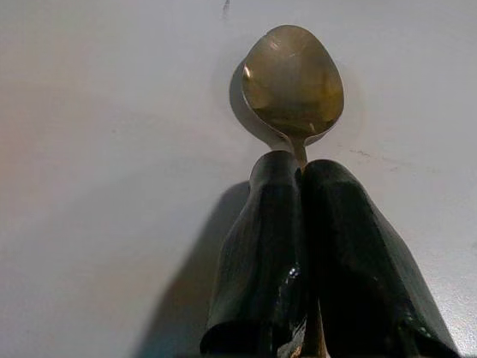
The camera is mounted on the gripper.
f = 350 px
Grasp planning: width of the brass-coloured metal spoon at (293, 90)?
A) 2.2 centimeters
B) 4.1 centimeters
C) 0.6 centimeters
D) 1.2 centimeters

B) 4.1 centimeters

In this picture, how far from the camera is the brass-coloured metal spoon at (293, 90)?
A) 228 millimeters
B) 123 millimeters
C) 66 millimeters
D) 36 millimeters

B) 123 millimeters

